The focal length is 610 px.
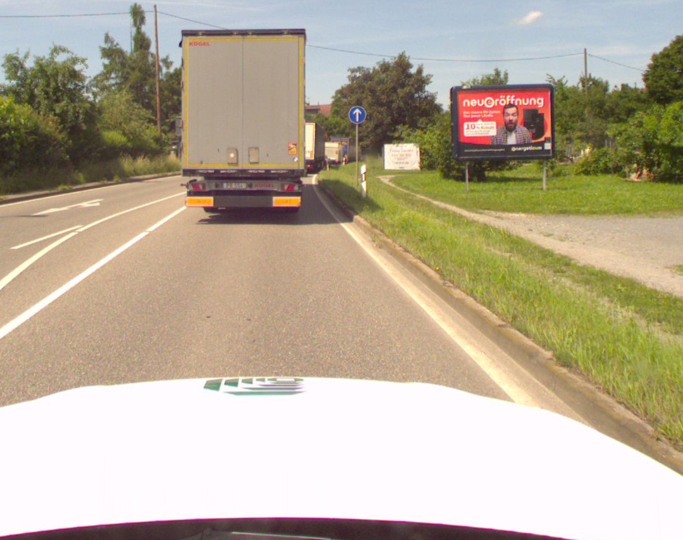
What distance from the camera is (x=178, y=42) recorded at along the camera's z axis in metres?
11.7

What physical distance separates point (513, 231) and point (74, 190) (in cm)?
1520

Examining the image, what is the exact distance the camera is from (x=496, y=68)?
55879mm

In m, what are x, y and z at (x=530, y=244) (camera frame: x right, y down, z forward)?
(3.35, -0.54, 12.07)

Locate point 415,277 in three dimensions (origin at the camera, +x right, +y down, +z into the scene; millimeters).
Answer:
(787, 50, 7490)

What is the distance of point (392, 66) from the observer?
47528 millimetres

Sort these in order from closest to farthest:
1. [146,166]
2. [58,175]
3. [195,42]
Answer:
[195,42]
[58,175]
[146,166]

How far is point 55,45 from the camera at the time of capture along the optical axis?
26.1 meters

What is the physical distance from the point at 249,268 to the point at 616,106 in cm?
6005

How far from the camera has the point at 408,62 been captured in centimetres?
4716

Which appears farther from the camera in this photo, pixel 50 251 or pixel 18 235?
pixel 18 235

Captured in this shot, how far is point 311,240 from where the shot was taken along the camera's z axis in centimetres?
1039

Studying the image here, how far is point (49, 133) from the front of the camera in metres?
22.4

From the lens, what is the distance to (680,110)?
1030 inches

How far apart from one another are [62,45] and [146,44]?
83.4ft

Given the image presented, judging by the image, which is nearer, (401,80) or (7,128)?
(7,128)

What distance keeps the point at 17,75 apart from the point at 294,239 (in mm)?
21328

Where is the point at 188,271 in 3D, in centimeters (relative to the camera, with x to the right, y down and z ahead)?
(-196, 3, 769)

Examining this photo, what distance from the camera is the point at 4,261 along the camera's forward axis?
26.3 ft

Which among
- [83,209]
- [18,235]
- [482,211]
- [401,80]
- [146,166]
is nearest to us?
[18,235]

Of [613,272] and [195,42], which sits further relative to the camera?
[195,42]

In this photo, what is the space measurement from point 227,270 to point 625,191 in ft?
63.1

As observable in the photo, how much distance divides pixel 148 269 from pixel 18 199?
1195 centimetres
